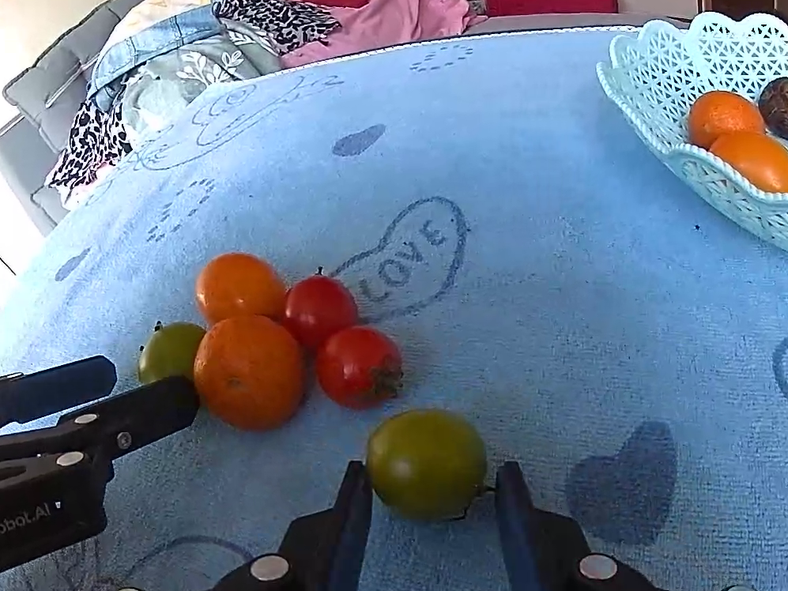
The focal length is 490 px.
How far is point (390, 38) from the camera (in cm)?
131.8
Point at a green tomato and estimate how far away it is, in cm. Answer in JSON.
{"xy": [427, 463], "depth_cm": 11.1}
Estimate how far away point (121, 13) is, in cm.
120.6
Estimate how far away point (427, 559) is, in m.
0.124
